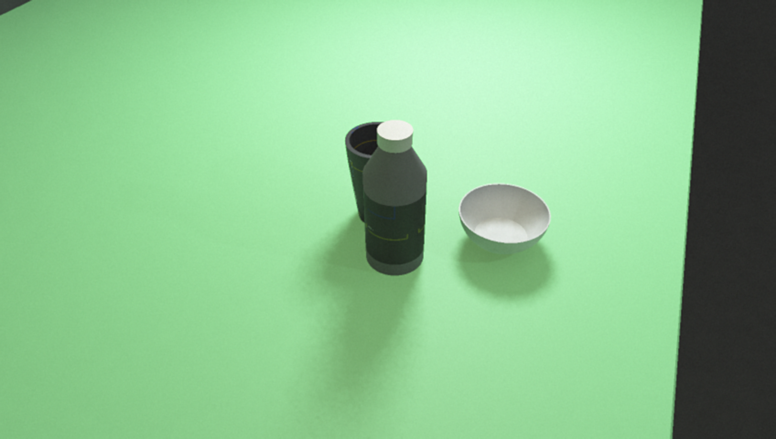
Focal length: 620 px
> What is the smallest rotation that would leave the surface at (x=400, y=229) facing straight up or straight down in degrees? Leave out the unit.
90
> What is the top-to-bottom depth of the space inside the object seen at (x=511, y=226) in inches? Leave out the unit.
1.2
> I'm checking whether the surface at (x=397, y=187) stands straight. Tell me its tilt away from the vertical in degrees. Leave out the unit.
28
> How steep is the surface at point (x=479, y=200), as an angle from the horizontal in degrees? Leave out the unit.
64
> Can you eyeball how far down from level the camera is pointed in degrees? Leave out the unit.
42
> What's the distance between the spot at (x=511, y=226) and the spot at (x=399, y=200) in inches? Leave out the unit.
6.2
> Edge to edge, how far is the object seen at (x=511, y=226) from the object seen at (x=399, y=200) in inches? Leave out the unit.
1.4
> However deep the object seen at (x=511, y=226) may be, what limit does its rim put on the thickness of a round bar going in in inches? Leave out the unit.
3.4
